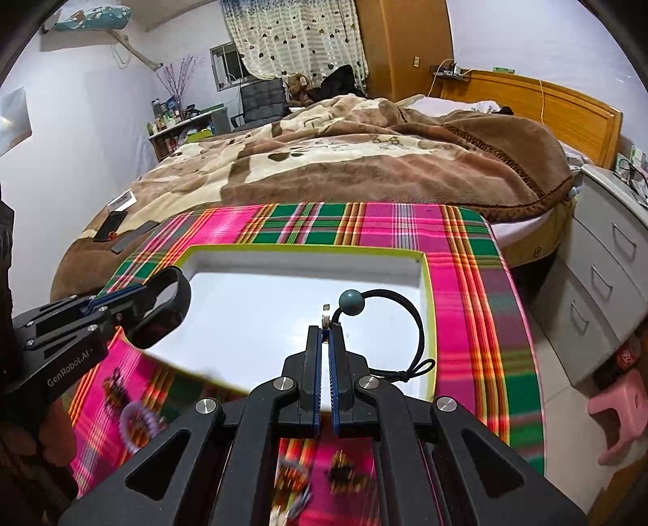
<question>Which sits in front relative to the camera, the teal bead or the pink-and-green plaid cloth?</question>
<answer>The teal bead</answer>
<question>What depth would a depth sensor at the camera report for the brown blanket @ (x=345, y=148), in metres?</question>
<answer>0.752 meters</answer>
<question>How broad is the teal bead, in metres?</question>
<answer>0.012 meters</answer>
